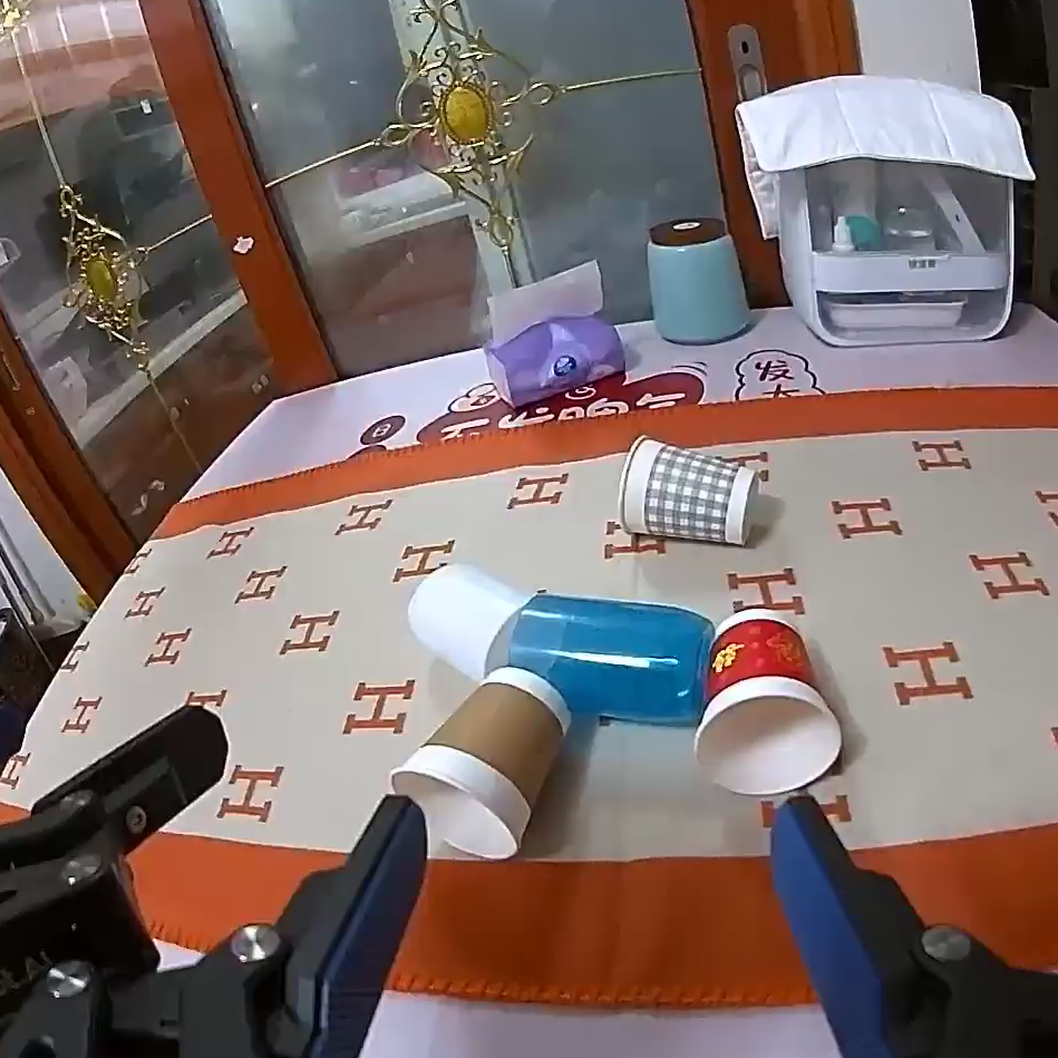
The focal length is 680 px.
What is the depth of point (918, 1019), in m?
0.071
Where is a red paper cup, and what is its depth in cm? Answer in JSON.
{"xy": [765, 735], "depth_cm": 32.5}
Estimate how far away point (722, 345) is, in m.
0.723
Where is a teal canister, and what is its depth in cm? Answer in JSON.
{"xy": [691, 261], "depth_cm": 66.0}
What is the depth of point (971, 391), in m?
0.566
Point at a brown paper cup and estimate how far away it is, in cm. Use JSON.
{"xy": [474, 779], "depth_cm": 30.7}
